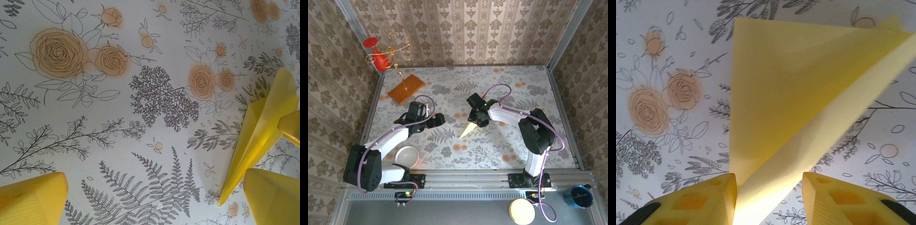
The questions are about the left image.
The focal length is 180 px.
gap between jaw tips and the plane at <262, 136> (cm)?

20.5

